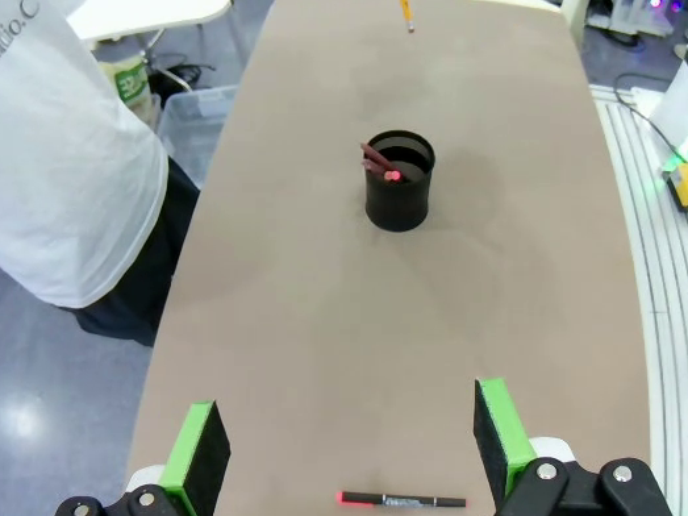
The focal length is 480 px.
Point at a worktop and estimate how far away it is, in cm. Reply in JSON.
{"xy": [445, 340], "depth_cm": 53.0}
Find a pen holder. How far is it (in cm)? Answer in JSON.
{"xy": [397, 203], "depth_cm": 54.6}
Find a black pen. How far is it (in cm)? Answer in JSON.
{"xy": [400, 499], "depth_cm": 44.3}
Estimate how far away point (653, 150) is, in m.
0.799
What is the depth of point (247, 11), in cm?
236.5
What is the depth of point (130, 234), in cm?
73.1
